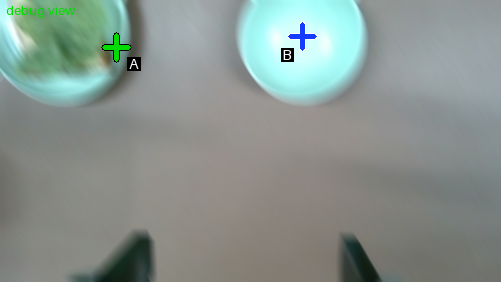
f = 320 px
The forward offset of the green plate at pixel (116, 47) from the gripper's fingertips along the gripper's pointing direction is 26.2 cm.
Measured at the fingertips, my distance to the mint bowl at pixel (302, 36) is 29.4 cm.
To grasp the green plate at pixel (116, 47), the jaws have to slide left.
